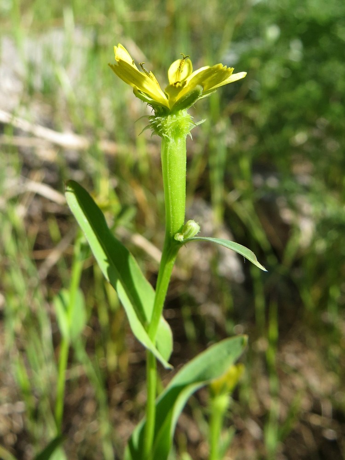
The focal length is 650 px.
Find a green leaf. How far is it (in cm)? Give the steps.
Location: (119, 270)
Edges: (70, 181), (170, 367)
Span in pixels = sqrt((170 - 70)^2 + (367 - 181)^2) = 211 px
Physical span ≈ 3.5 cm
Depth = focal length * physical span / span in pixels = 650 * 3.5 / 211 = 10.8 cm
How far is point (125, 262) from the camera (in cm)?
11.0
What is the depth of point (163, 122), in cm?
9.7
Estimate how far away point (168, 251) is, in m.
0.10
